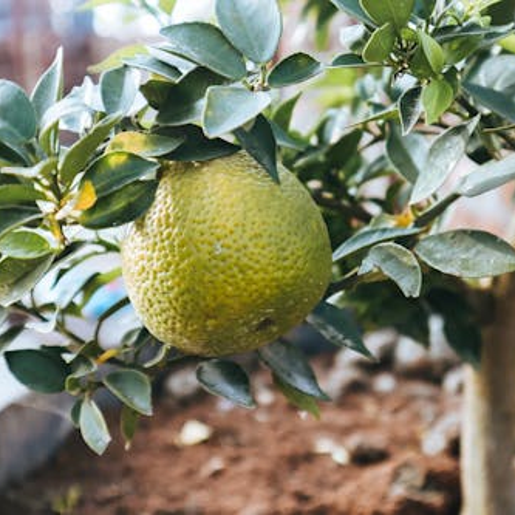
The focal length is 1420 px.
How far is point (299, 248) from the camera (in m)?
0.571
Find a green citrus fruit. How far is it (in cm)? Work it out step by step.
Location: (226, 257)
Edge pixels: (133, 303), (319, 211)
Size in pixels = √((319 − 133)² + (303 − 211)²) = 208 px
Real size ≈ 8.3 cm
Distance = focal length × real size ÷ size in pixels = 1420 × 8.3 ÷ 208 = 56.7 cm
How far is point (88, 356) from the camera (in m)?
0.666
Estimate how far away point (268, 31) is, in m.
0.566
